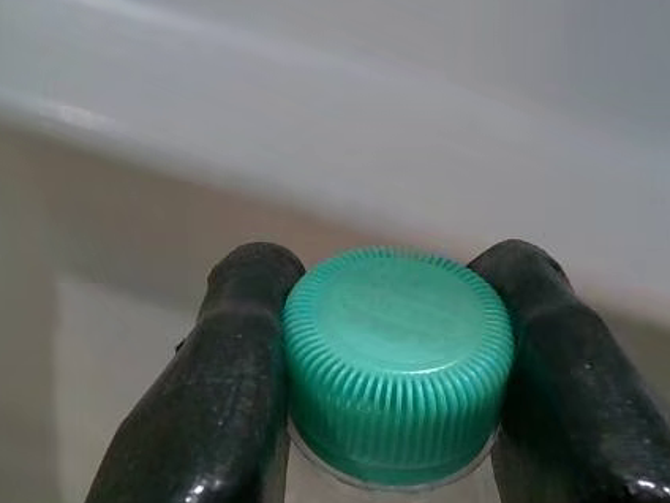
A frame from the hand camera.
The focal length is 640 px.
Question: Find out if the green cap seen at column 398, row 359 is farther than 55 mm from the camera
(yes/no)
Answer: Yes.

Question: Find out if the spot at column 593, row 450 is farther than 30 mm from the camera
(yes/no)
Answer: Yes.

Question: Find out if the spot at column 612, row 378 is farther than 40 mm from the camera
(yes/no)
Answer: Yes.

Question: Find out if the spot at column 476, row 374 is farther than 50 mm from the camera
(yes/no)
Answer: Yes.

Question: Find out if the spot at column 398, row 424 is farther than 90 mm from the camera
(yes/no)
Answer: No.

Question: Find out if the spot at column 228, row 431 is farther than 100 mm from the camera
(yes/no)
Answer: No.

